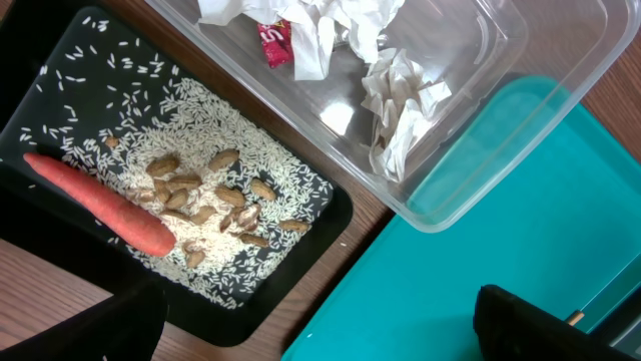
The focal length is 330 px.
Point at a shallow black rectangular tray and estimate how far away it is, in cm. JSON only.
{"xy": [45, 226], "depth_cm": 27.0}
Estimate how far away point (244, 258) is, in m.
0.313
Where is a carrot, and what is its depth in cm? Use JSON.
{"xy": [132, 222], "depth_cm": 26.8}
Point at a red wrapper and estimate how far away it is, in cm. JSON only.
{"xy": [274, 33], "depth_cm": 22.5}
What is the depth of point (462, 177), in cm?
22.9
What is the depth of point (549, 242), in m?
0.357
